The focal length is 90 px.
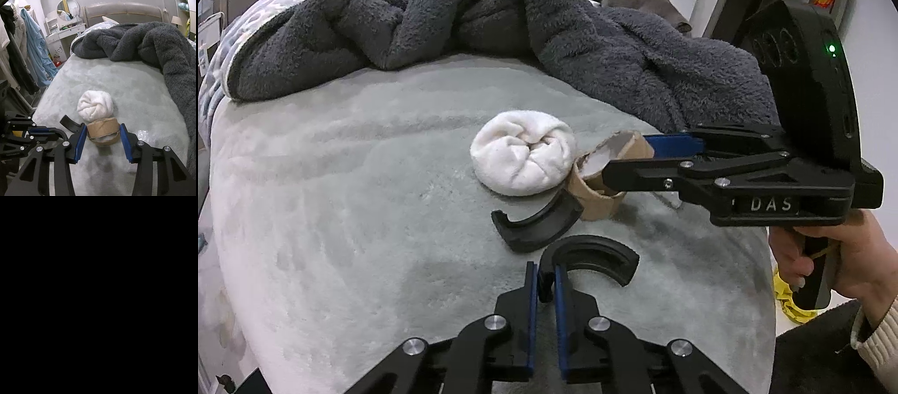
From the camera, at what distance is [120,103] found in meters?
0.186

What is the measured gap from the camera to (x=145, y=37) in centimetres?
19.9

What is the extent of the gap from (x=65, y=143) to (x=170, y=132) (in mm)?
162

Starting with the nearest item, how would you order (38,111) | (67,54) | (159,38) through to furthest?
(159,38) < (38,111) < (67,54)

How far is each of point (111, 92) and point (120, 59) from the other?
0.592ft

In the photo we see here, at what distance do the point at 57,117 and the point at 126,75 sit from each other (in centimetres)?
21.7

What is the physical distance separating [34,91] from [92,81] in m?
0.619

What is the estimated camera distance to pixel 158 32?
150 millimetres

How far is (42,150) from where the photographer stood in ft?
0.207

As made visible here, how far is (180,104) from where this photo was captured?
0.132 meters

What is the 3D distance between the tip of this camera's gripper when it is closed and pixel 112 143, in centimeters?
3.2

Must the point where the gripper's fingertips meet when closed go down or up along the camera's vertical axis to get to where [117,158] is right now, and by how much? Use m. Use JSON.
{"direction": "down", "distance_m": 0.048}

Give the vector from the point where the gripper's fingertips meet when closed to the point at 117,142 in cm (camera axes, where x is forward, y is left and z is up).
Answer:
(0.4, -2.3, -2.9)

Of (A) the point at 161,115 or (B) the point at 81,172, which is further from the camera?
(A) the point at 161,115

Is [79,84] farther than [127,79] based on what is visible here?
Yes

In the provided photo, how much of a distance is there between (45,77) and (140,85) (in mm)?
1224

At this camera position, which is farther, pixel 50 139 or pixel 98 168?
pixel 50 139

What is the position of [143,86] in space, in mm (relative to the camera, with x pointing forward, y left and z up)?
(206, -111, 28)

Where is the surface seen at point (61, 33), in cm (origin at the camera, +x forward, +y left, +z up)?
(119.6, 64.3, 110.2)

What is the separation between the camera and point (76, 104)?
0.212m

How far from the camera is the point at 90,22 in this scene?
1.183 m

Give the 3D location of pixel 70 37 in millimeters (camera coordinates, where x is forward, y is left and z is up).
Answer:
(1399, 524, 1127)

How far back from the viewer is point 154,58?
0.228 metres

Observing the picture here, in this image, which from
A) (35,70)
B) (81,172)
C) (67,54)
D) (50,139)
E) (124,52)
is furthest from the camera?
(67,54)

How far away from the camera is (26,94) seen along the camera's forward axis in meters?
0.774

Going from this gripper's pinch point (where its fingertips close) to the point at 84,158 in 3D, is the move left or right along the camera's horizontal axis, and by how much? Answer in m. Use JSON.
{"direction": "left", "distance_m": 0.032}

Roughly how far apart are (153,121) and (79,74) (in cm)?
26.4
